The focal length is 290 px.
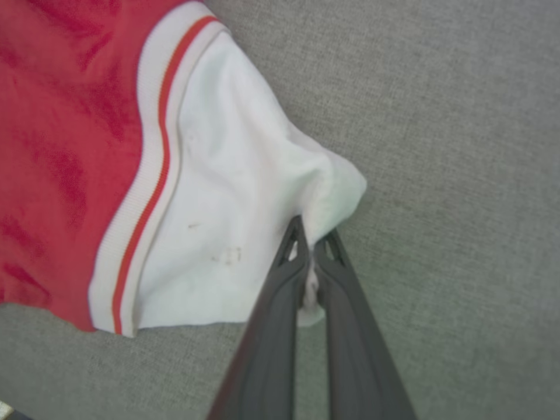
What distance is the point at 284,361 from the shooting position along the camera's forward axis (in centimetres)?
5.9

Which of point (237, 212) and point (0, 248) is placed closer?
point (237, 212)

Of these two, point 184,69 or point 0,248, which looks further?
point 0,248

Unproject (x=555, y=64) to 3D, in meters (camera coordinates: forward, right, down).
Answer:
(0.120, 0.133, -0.071)

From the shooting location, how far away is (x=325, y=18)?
0.130 metres

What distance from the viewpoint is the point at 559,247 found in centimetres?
10.9

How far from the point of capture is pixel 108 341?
127 mm

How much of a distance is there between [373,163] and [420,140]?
0.024 meters

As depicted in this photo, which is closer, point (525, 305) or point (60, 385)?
point (525, 305)

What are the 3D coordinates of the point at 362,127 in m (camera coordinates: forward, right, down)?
(0.122, 0.036, -0.036)

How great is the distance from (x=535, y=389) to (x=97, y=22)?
251 millimetres

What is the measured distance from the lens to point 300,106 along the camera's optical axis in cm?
12.5

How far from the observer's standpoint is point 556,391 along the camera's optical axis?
105 millimetres

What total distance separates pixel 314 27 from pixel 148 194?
0.345 feet

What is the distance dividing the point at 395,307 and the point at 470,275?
35 mm

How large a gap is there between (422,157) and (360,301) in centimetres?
8.1

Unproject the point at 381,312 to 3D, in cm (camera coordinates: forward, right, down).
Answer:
(11.5, 4.2, 4.3)

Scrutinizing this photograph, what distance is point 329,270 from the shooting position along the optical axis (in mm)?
76

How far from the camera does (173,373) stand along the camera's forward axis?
0.123 m

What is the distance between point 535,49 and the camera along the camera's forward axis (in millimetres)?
122

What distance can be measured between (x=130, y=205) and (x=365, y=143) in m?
0.103
